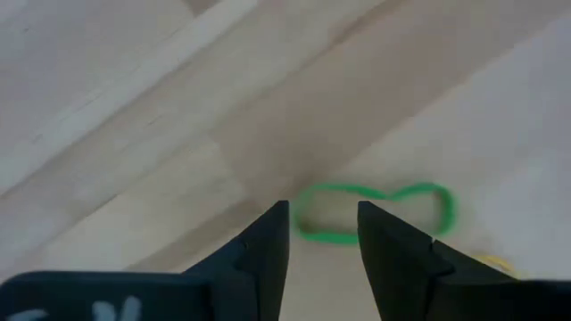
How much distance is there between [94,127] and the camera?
0.128m

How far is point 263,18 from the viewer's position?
0.428 ft

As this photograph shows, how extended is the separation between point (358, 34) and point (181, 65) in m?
0.082

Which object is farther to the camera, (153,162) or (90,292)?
(153,162)

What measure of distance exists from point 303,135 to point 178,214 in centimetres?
6.6

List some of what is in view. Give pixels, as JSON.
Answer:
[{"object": "green rubber band", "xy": [366, 191]}]

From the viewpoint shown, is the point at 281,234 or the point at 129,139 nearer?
the point at 281,234

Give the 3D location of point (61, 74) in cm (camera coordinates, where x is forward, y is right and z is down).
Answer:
(12.7, -10.1, -4.0)

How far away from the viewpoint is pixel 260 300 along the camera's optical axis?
61mm

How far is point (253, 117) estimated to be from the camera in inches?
5.14

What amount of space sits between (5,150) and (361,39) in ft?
0.546

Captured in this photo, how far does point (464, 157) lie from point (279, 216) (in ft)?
0.322

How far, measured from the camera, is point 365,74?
0.132 metres

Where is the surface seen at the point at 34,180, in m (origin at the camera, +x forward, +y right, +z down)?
(0.127, -0.112, 0.007)

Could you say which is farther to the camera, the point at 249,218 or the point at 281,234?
the point at 249,218

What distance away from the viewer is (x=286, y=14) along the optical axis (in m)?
0.131

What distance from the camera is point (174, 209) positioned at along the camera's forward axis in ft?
0.424

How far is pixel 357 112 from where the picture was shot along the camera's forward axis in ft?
0.434
